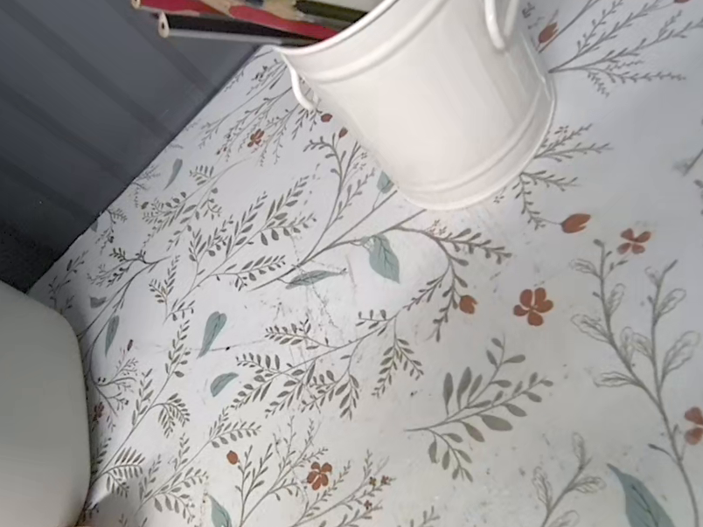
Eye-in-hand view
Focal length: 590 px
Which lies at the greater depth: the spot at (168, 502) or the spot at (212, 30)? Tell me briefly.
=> It would be the spot at (168, 502).
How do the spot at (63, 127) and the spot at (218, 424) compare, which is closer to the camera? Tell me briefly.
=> the spot at (218, 424)
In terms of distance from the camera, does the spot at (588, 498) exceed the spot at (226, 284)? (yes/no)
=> no
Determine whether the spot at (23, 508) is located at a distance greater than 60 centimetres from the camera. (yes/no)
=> no
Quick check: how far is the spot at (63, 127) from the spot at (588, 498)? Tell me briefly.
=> Roughly 49.0 centimetres.
